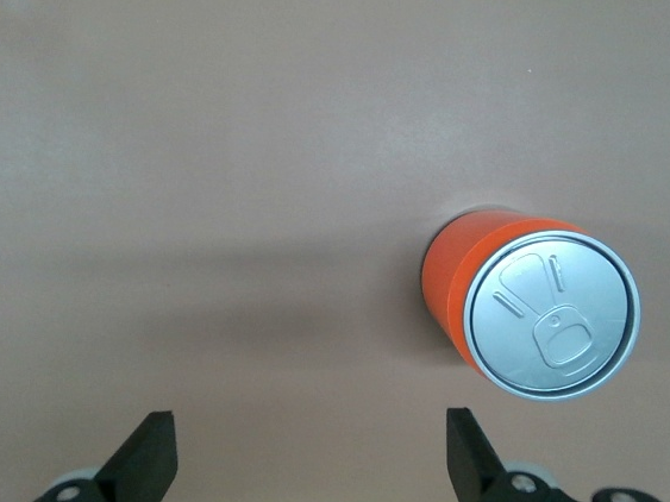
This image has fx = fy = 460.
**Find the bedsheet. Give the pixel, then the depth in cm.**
I can't tell, because I don't see any bedsheet.

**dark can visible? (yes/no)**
no

